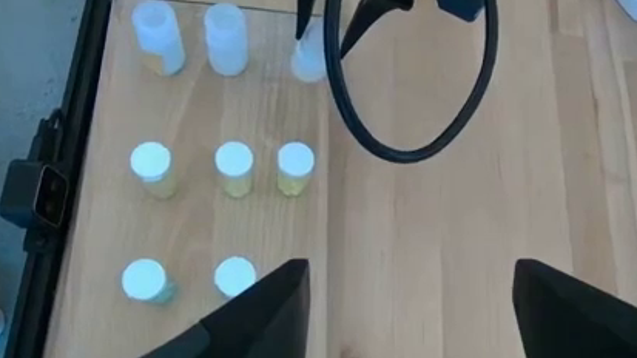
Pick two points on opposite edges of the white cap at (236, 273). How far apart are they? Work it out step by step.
Real size: about 2.6 cm
Edge pixels: (218, 286), (251, 264)
Apparent size = sqrt((251 - 218)^2 + (286 - 264)^2) = 40 px
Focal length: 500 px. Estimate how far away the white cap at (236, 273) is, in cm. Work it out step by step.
Distance = focal length * real size / apparent size = 500 * 2.6 / 40 = 32.5 cm
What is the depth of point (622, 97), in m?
0.581
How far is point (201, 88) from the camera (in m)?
0.436
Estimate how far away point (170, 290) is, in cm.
36.9
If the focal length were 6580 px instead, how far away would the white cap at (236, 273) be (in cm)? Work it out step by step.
Distance = focal length * real size / apparent size = 6580 * 2.6 / 40 = 427.7 cm
